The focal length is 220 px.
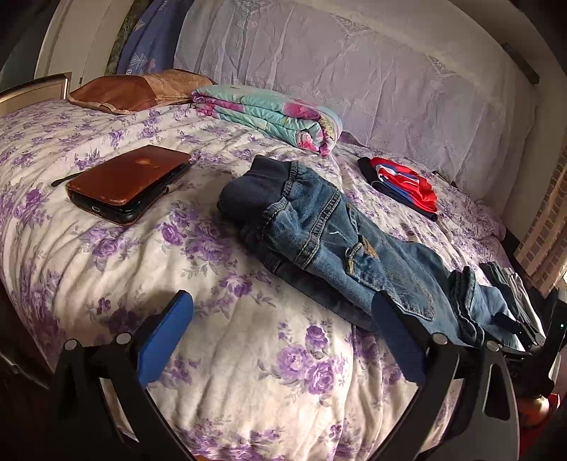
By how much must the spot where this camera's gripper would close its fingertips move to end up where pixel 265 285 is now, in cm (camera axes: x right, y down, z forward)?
(-1.0, 0.0, 0.7)

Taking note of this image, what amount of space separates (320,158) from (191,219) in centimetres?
39.7

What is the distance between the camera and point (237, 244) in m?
0.16

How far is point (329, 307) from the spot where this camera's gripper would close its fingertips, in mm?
38

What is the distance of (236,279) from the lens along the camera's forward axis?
0.437 feet

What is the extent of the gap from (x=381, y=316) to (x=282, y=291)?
2.61 inches

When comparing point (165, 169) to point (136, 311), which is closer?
point (136, 311)

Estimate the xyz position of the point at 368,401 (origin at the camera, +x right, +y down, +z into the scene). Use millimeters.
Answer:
(59, 114, 106)

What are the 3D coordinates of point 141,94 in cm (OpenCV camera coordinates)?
(-35.3, -34.7, 38.0)

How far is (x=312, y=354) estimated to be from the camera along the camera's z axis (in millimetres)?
111

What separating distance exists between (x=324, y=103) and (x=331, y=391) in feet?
3.16

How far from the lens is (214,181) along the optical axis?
0.749 feet

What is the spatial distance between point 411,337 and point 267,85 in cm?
101.5

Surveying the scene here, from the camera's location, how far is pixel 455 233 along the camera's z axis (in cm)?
55.6

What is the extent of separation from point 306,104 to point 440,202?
0.64m

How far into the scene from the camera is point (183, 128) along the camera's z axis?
343 millimetres

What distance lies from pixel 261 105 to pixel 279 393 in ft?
1.96

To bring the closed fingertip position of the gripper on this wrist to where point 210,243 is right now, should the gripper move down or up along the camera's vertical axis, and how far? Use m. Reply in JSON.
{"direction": "up", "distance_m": 0.027}

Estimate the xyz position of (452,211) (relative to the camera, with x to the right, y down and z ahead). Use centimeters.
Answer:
(70.4, -8.6, 69.5)

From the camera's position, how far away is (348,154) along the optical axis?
0.75 meters

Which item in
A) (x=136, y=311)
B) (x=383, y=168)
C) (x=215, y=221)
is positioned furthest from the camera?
(x=383, y=168)

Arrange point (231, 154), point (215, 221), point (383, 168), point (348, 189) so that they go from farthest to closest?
point (383, 168)
point (348, 189)
point (231, 154)
point (215, 221)

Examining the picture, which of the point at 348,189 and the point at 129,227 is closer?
the point at 129,227

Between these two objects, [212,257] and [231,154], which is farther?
[231,154]

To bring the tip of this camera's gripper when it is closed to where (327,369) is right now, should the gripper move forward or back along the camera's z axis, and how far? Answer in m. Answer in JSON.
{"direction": "back", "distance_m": 0.022}

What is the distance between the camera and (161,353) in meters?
0.07

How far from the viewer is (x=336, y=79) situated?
2.396 ft
